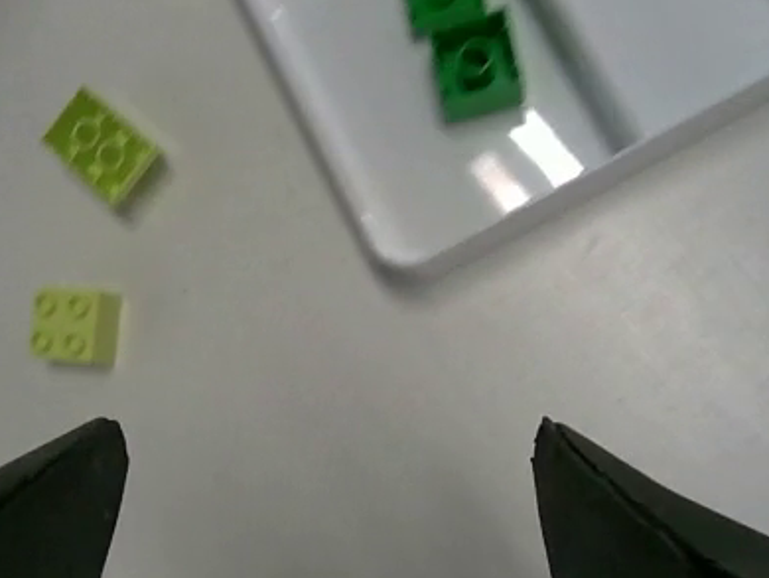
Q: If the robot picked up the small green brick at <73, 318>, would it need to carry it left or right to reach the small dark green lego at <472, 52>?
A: right
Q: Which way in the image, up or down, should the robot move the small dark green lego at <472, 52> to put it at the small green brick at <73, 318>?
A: down
